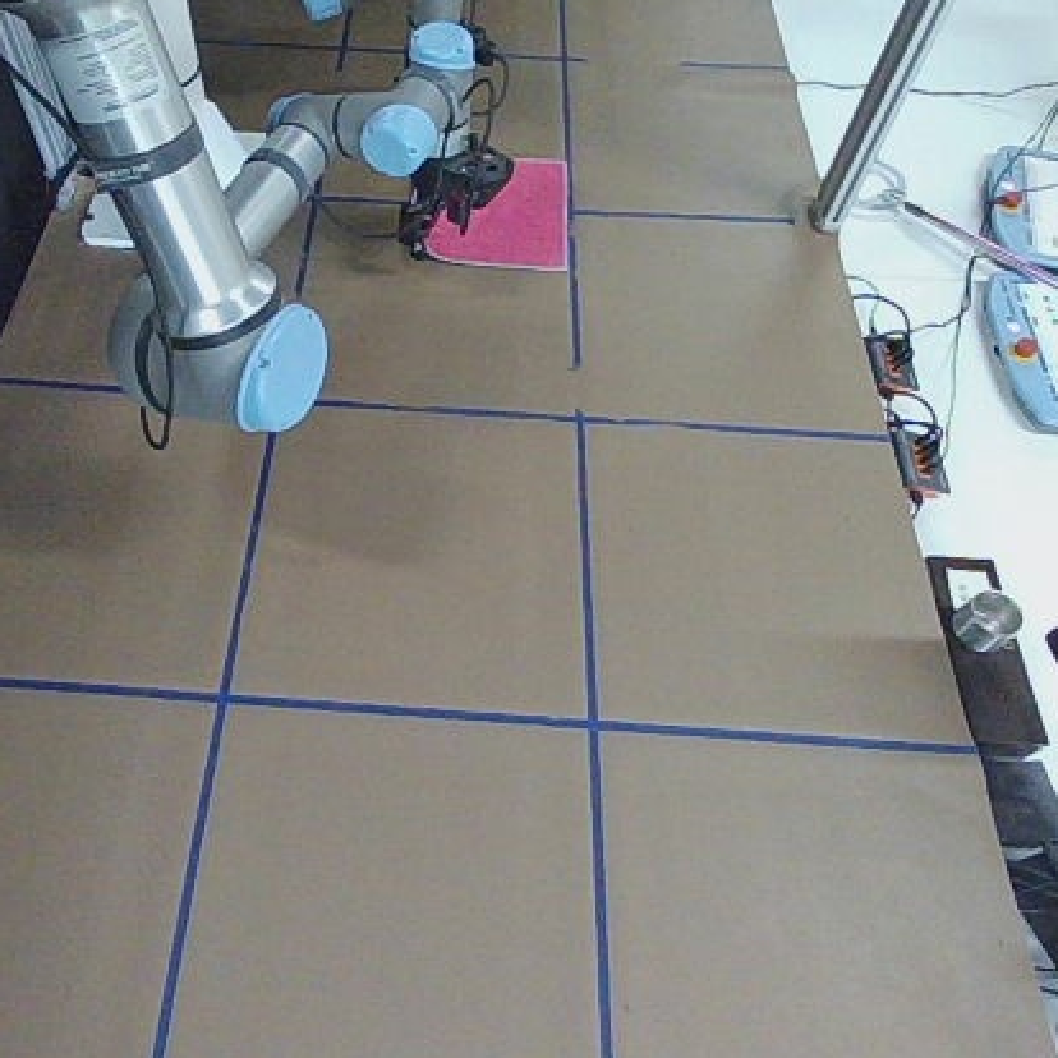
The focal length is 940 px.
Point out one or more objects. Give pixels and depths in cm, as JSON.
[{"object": "aluminium frame post", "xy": [875, 116], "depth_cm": 126.2}, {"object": "orange connector box two", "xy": [916, 443], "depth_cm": 129.2}, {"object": "grabber reach tool", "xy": [880, 187], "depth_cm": 162.8}, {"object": "orange connector box one", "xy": [893, 359], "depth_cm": 137.3}, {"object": "black tray with metal cylinder", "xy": [997, 686], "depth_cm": 106.6}]
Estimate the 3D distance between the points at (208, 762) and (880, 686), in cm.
73.2
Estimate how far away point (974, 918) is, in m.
0.897
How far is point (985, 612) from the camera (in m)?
1.097
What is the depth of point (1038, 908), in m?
0.986
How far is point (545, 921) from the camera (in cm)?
89.6
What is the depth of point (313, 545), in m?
1.125
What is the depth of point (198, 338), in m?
0.799
